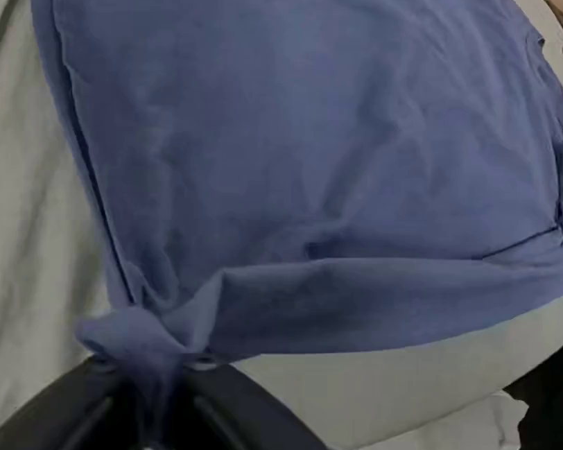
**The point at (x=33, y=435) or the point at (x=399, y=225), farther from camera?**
point at (x=399, y=225)

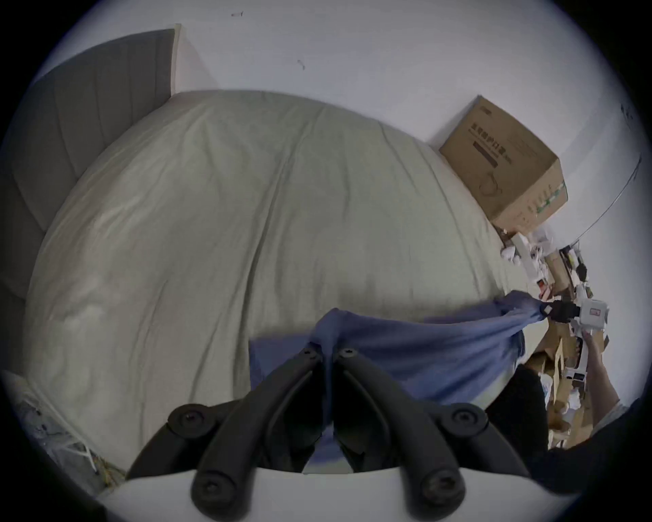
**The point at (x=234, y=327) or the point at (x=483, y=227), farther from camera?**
point at (x=483, y=227)

